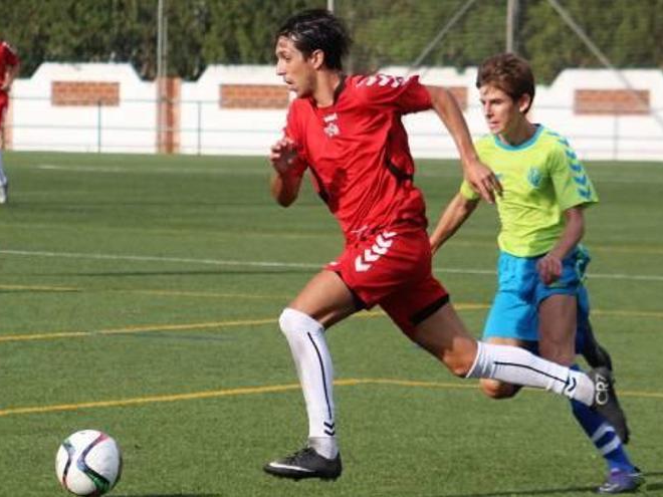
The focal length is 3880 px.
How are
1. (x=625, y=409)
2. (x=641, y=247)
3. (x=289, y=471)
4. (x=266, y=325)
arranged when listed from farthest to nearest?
1. (x=641, y=247)
2. (x=266, y=325)
3. (x=625, y=409)
4. (x=289, y=471)

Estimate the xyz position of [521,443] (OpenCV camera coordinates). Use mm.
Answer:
(917, 939, 18708)

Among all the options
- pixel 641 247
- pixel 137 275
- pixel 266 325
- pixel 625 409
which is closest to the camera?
pixel 625 409

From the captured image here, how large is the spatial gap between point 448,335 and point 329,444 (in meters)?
0.88

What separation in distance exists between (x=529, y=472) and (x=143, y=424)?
2769mm

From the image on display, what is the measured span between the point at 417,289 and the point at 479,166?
850 millimetres

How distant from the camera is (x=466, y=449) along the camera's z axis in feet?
60.0

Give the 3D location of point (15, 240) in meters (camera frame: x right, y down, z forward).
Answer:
(-3.39, -0.09, 41.59)

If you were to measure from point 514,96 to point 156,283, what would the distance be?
1661 cm

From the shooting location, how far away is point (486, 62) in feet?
55.8

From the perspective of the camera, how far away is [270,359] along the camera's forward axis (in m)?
24.3

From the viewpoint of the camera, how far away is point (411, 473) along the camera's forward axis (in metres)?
17.0

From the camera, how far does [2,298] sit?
3033 centimetres

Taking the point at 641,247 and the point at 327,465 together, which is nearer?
the point at 327,465

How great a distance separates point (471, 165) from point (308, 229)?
102 feet

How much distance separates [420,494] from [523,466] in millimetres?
1509

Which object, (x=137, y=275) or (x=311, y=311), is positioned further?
(x=137, y=275)

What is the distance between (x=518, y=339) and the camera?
17.1 metres

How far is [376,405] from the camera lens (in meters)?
20.9

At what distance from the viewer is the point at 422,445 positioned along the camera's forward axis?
18.5 m

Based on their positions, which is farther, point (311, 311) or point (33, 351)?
point (33, 351)

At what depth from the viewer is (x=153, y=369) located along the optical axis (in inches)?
909

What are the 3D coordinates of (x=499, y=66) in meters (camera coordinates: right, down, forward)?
(0.73, -0.79, 16.82)
